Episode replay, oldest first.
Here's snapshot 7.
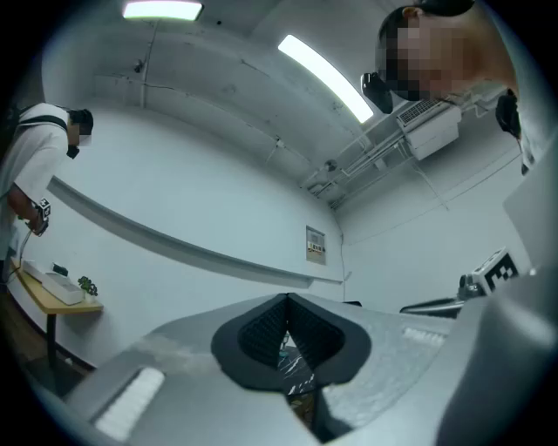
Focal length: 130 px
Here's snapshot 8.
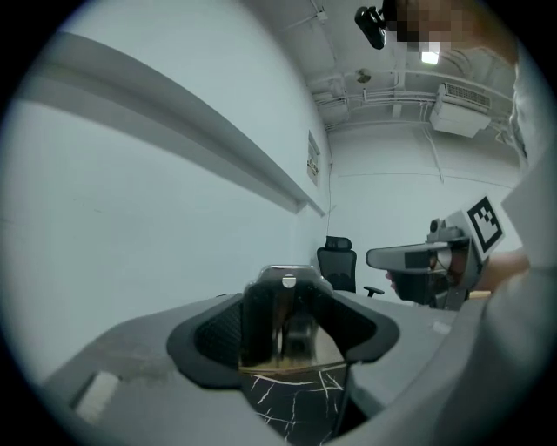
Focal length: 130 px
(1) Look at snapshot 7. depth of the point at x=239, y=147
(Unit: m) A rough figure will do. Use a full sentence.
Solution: The point at x=239, y=147 has a depth from the camera of 1.8 m.
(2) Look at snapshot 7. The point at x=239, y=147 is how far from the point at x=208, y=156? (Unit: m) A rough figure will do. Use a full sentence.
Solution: The vector from the point at x=208, y=156 to the point at x=239, y=147 has a length of 0.6 m.
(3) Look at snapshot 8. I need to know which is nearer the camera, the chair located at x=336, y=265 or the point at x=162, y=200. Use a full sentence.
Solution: Between the point at x=162, y=200 and the chair located at x=336, y=265, the nearer to the camera turns out to be the point at x=162, y=200.
